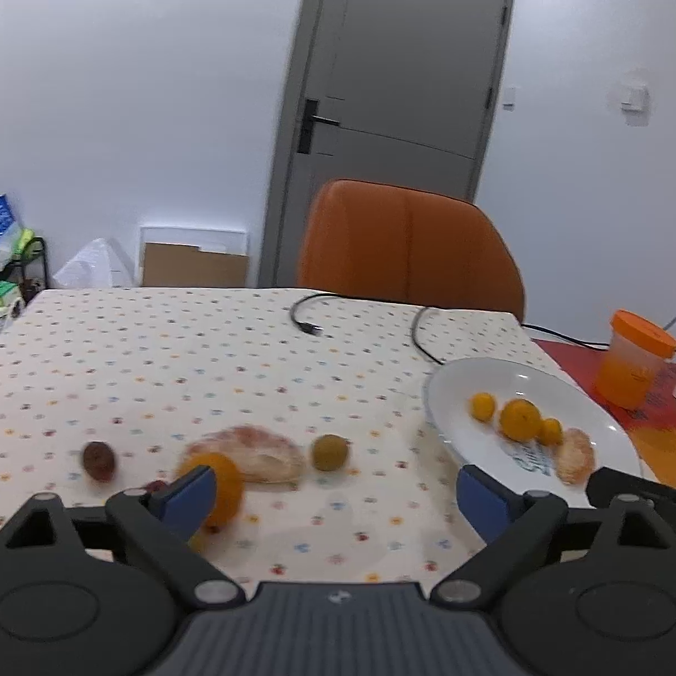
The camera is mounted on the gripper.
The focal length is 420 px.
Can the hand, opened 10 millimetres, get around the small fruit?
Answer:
No.
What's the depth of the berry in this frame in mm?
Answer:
Roughly 222 millimetres.
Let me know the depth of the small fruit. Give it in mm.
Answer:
Roughly 272 millimetres.
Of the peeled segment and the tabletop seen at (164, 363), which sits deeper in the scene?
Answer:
The tabletop.
